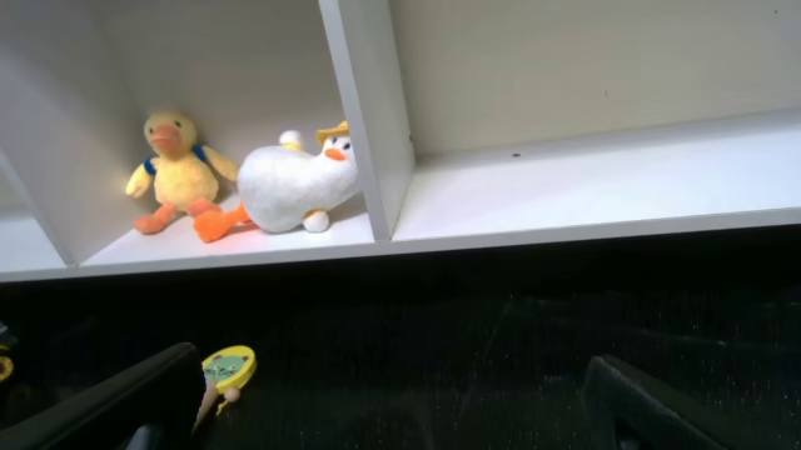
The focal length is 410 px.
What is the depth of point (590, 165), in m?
0.39
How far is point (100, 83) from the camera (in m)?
0.43
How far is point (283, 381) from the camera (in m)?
0.33
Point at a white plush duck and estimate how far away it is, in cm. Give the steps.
Pixel: (295, 185)
Opposite edges: (266, 146), (281, 231)
Size in the image = √((281 - 266)² + (231 - 146)²) = 86 px
Real size ≈ 7.5 cm
Distance from the camera = focal length · real size / size in the image = 410 · 7.5 / 86 = 35.8 cm
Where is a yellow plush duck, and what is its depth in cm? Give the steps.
Pixel: (188, 186)
Opposite edges: (139, 167), (216, 190)
Size in the image = √((216 - 139)² + (190 - 167)²) = 80 px
Real size ≈ 8.3 cm
Distance from the camera = focal length · real size / size in the image = 410 · 8.3 / 80 = 42.5 cm
